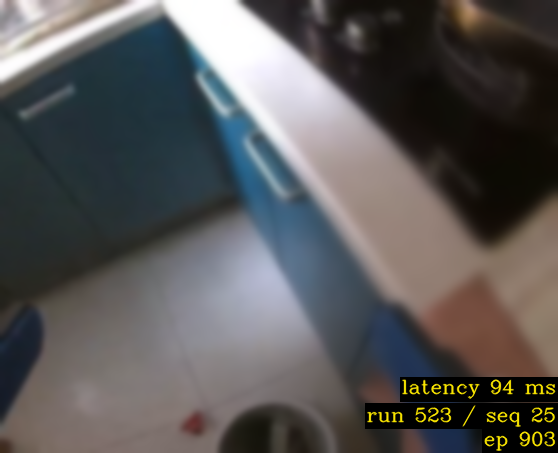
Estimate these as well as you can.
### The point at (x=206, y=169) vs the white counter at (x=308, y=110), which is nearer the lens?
the white counter at (x=308, y=110)

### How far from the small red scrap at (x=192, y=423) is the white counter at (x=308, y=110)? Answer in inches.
about 35.6 in

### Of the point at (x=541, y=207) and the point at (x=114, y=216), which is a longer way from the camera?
the point at (x=114, y=216)

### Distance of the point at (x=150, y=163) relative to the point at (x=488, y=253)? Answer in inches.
about 36.4 in

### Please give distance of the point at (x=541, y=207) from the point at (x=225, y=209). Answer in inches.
about 43.3 in

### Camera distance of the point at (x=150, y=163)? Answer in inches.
about 41.7 in

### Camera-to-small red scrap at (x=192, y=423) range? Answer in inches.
about 39.4 in

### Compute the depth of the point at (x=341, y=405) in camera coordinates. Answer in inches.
about 39.3 in

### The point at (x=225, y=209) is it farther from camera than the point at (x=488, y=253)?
yes

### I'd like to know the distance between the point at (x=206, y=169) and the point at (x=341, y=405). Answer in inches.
about 31.2 in

